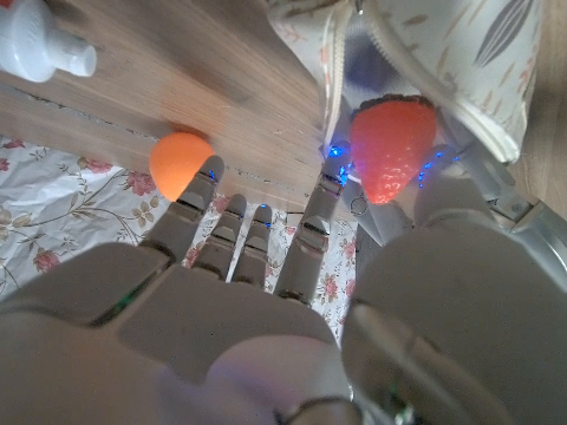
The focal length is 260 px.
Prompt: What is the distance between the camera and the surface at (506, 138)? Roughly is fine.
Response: Approximately 11 centimetres

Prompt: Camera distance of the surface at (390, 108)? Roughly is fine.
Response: Approximately 12 centimetres

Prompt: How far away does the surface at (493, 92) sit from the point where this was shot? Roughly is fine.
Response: Approximately 10 centimetres

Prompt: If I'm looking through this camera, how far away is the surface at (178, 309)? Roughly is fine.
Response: Approximately 6 centimetres

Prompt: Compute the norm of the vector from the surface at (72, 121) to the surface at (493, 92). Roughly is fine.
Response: Approximately 38 centimetres

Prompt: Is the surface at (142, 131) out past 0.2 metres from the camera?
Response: Yep

